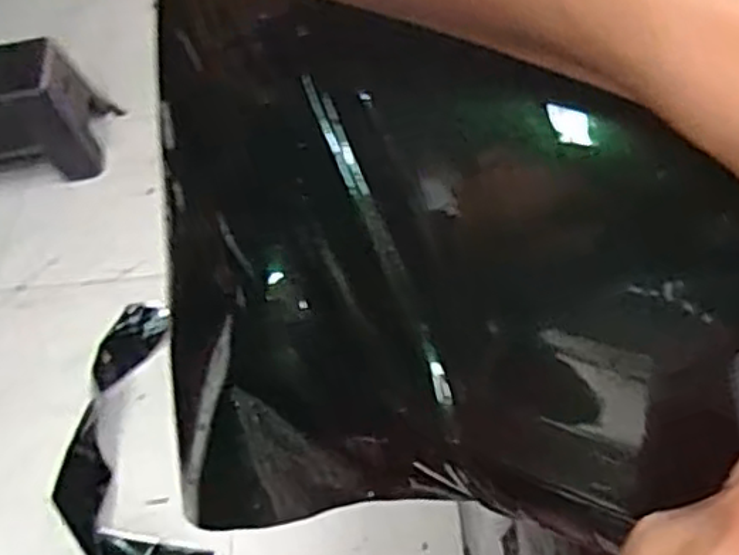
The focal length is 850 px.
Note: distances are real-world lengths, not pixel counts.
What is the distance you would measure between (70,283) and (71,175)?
0.341 meters

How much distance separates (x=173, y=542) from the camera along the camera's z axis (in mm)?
1519

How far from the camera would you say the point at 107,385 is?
1765mm

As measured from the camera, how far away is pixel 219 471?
30.3cm

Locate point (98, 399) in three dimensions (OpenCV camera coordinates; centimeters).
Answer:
(-53.8, 24.6, 174.1)

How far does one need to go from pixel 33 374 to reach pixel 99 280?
25.9 centimetres

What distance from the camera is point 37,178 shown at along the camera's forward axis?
2187 millimetres

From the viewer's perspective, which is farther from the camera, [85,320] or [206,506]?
[85,320]

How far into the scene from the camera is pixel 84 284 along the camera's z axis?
1.973 m

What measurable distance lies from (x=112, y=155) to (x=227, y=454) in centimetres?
199.3

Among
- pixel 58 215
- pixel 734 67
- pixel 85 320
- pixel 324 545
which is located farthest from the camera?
pixel 58 215

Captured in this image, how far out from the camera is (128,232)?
2.045 m

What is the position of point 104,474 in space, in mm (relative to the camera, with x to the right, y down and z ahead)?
(-492, 370, 1616)

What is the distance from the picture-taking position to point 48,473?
1.647 meters

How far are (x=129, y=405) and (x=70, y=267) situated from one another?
0.439 metres

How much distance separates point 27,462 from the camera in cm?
166.7

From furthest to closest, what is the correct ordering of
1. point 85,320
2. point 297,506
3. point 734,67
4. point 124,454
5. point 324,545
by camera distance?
point 85,320 > point 124,454 > point 324,545 > point 297,506 > point 734,67

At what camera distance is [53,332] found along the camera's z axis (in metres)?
1.895

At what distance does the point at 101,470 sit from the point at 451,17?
1.566 m

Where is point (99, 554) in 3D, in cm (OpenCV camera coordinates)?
(-47.9, 49.5, 153.7)

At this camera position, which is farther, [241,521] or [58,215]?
[58,215]

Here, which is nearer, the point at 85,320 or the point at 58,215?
the point at 85,320

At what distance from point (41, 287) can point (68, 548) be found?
26.30 inches
